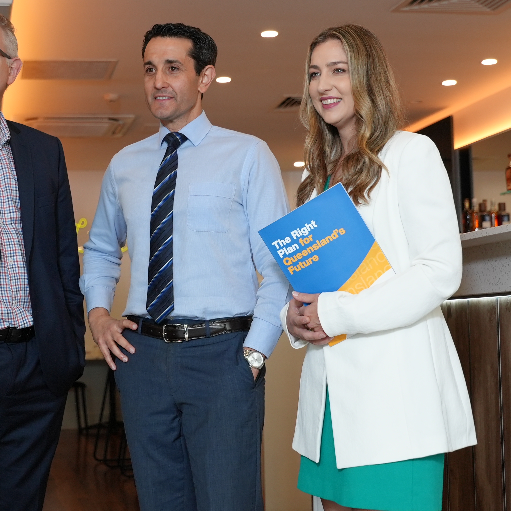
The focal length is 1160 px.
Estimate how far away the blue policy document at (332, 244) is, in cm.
253.0
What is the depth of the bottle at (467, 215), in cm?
878.5
